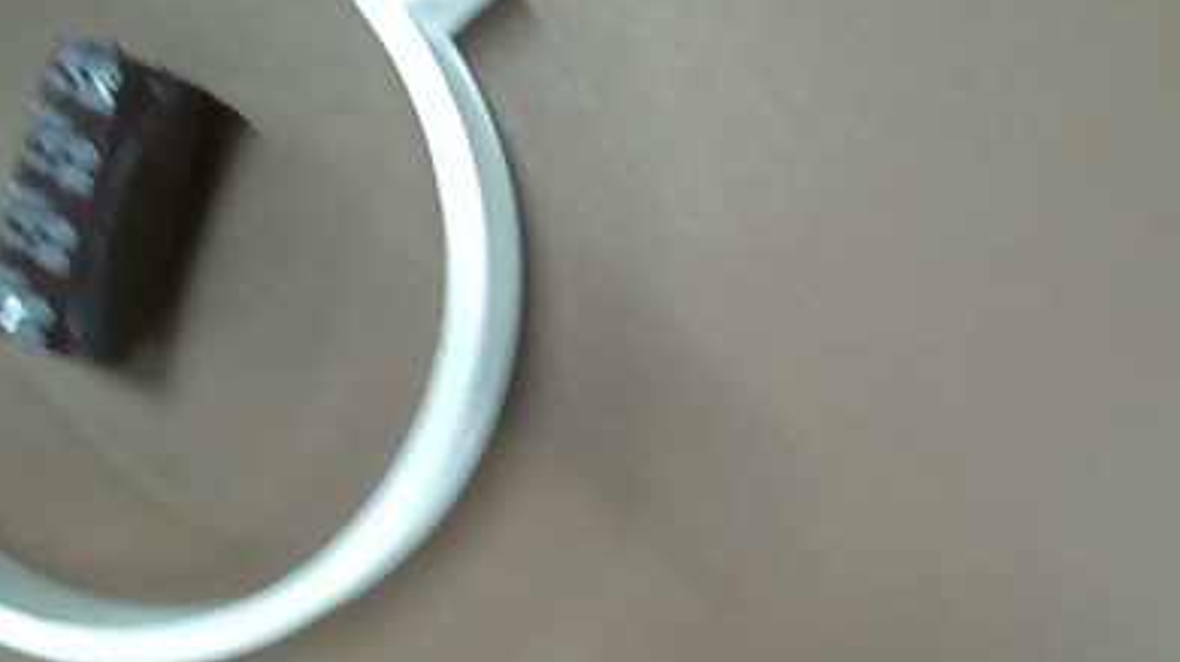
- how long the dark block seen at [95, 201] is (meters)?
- 0.059 m
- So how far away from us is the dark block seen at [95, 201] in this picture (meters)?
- 0.229 m
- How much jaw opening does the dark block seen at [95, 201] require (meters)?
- 0.037 m
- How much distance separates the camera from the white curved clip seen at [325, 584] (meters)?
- 0.233 m
